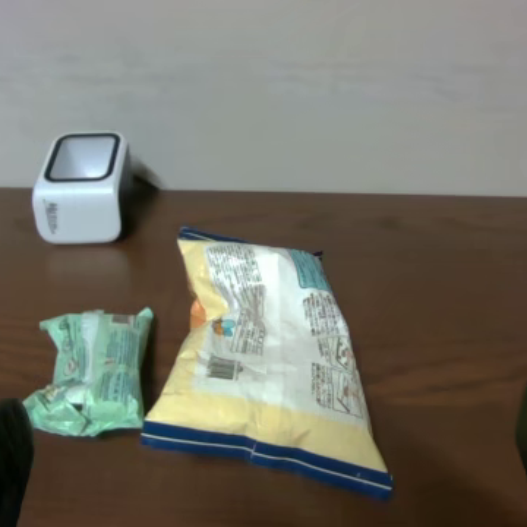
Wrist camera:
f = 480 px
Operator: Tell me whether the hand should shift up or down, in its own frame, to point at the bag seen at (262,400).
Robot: Down.
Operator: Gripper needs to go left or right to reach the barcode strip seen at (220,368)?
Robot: Left.
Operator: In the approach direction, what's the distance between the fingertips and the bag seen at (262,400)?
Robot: Roughly 123 mm.
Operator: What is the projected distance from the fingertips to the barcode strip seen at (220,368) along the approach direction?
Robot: Roughly 145 mm.
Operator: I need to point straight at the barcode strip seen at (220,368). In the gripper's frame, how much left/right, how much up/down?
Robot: 25 mm left, 93 mm down.
